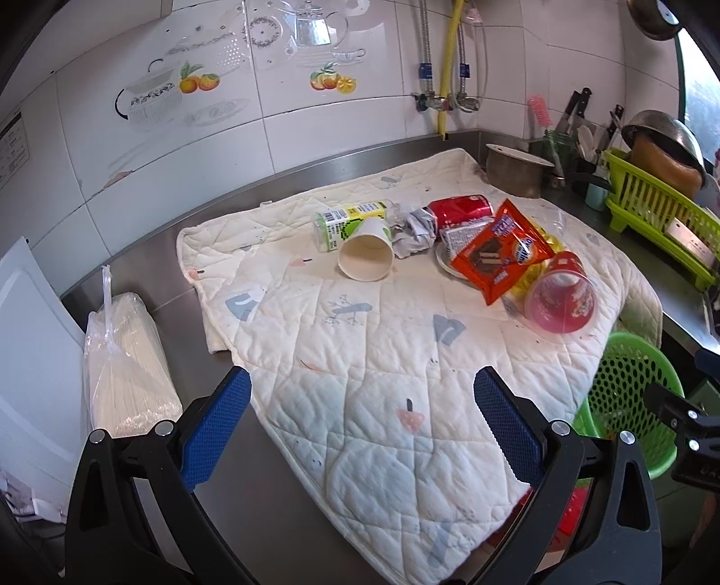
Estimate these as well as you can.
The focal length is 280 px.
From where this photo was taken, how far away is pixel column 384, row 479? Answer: 185 mm
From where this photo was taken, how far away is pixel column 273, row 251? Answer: 439 mm
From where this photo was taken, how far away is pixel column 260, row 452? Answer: 212 mm
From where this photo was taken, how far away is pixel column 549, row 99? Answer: 597 mm
